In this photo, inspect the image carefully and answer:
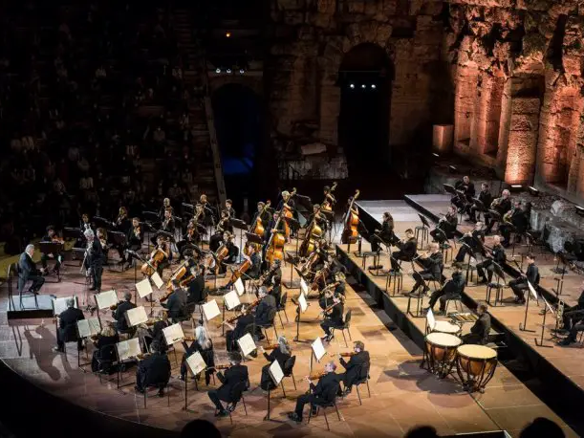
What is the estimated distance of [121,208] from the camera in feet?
69.5

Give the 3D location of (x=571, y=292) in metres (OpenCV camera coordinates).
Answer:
(5.85, 1.53, 18.62)

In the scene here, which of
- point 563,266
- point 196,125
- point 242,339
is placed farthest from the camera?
point 196,125

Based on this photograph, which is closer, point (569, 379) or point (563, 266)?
point (569, 379)

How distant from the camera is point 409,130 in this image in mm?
31424

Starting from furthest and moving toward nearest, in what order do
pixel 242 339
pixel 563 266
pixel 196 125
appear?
pixel 196 125
pixel 563 266
pixel 242 339

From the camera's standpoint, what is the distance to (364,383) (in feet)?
51.4

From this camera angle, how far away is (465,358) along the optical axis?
1490 centimetres

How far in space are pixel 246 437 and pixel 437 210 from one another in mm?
12329

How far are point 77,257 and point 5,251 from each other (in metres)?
2.52

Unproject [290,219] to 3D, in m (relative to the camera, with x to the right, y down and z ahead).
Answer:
(-0.04, 0.01, 20.38)

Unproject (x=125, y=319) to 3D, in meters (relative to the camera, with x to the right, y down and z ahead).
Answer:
(-3.08, 1.87, 16.49)

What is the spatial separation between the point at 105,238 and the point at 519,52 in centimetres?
1231

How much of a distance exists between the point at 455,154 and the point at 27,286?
15346 mm

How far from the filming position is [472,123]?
1110 inches

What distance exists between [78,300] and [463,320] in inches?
323

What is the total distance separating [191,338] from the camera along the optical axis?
50.5ft

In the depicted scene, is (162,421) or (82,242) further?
(82,242)

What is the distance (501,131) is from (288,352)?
13462 mm

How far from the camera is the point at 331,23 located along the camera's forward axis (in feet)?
96.7

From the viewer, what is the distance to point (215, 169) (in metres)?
26.5

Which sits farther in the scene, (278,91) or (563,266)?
(278,91)

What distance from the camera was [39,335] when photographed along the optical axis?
693 inches
